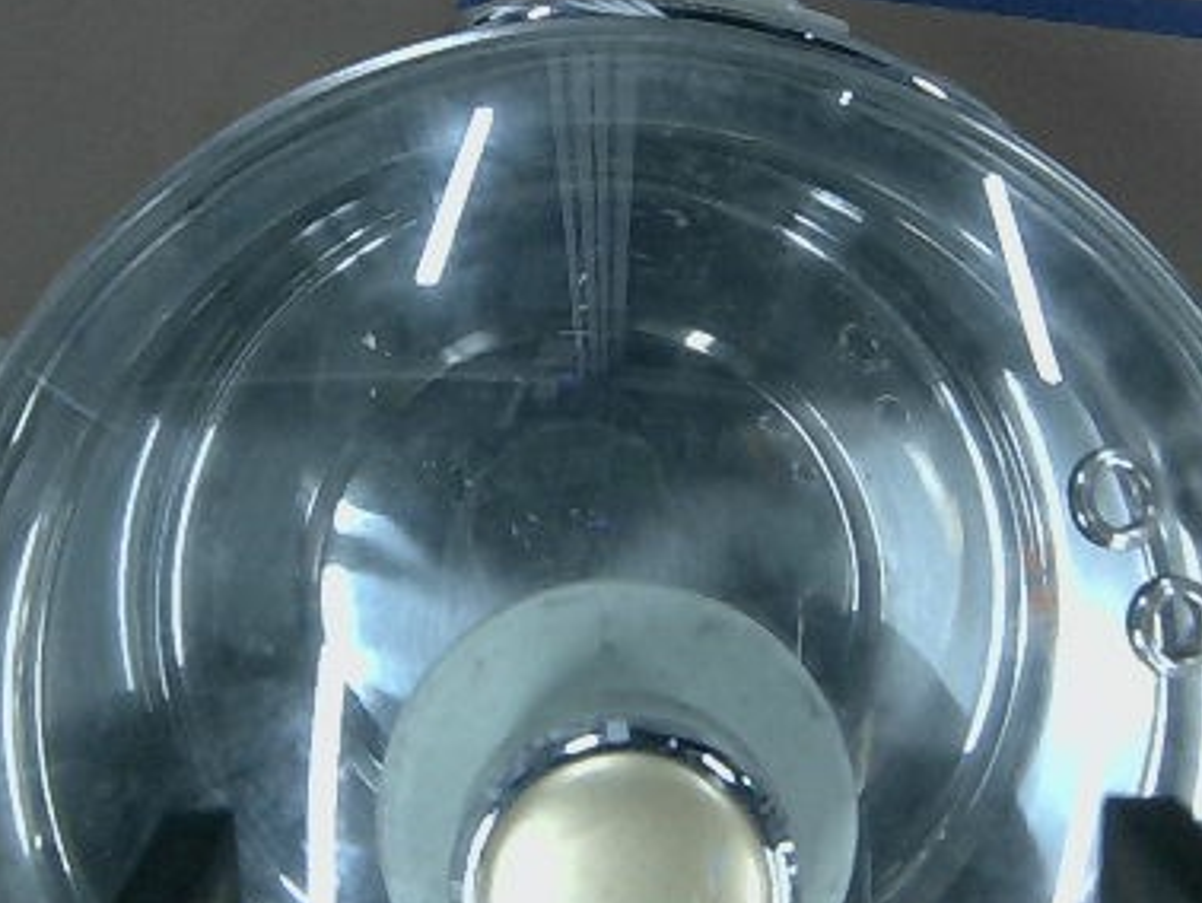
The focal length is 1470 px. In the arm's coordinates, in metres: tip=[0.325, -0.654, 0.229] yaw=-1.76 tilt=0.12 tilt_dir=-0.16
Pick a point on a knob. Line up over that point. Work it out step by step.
Knob: at (624, 895)
Going straight down, the gripper lands at: (647, 772)
Gap right in the picture ≈ -0.003 m
Gap up in the picture ≈ -0.016 m
Picture right, in the arm's axes = (cos(yaw), sin(yaw)) = (cos(-1.76), sin(-1.76)) = (-0.188, -0.982)
Picture up, in the arm's axes = (-sin(yaw), cos(yaw)) = (0.982, -0.188)
Move = gap right × picture right + gap up × picture up = -0.003 × (-0.188, -0.982) + (-0.016) × (0.982, -0.188) = (-0.015, 0.006) m
New position = tip + move = (0.325, -0.654) + (-0.015, 0.006) = (0.310, -0.648) m
Length of the move = √((-0.015)² + 0.006²) = 0.016 m
Already lined up (within 0.02 m)? 0.016 < 0.02, so yes
